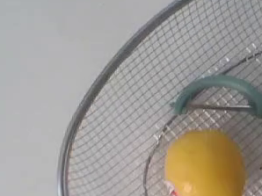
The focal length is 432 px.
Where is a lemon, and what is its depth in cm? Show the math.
Position in the image: (204, 174)
Opposite edges: (165, 174), (245, 174)
Span in pixels = 245 - 165 = 80 px
Physical span ≈ 5.6 cm
Distance = focal length · physical span / span in pixels = 432 · 5.6 / 80 = 30.2 cm
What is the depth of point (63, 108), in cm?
36.6
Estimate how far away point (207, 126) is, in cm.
35.0
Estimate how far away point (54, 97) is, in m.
0.369
